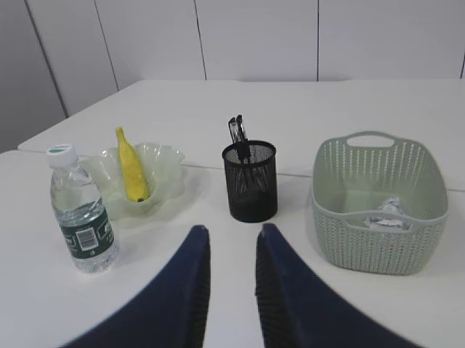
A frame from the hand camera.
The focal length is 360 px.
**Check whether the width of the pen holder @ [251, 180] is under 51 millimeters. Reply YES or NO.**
NO

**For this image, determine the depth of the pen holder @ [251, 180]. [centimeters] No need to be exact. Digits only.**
52

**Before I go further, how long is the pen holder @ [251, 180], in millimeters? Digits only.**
130

